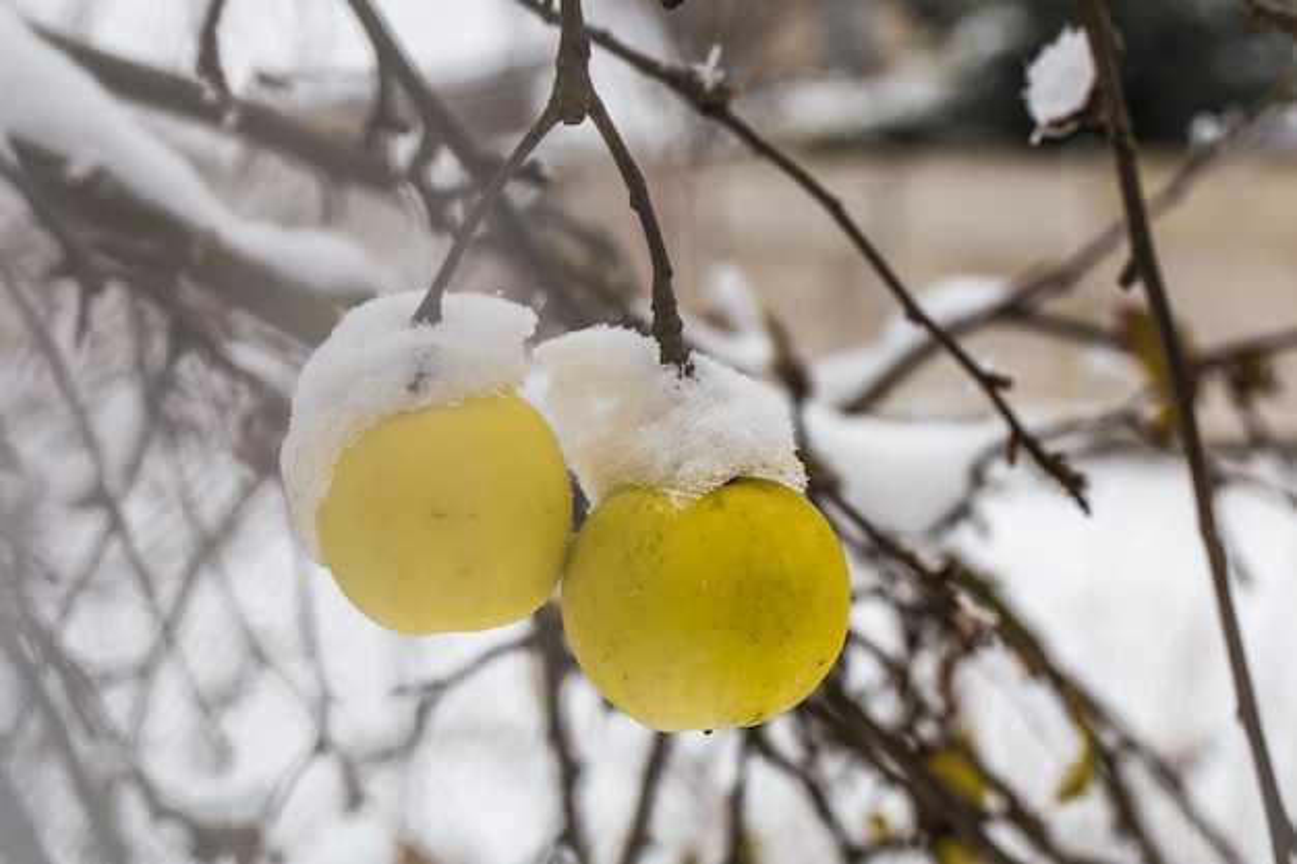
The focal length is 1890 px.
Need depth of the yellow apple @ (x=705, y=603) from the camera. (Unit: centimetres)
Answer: The yellow apple @ (x=705, y=603) appears at a camera distance of 39.4cm.
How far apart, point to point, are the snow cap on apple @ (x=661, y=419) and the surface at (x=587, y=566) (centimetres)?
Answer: The distance of the snow cap on apple @ (x=661, y=419) from the surface at (x=587, y=566) is about 3.9cm.
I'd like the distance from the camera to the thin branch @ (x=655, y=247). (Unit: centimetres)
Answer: The thin branch @ (x=655, y=247) is at a depth of 40.6cm.
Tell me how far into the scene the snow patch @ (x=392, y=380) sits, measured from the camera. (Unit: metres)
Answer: From where the picture was taken, the snow patch @ (x=392, y=380) is about 0.411m away.
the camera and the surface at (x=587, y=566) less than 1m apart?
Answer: Yep
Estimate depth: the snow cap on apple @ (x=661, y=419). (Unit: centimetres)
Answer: From where the picture was taken, the snow cap on apple @ (x=661, y=419) is about 42.3cm away.
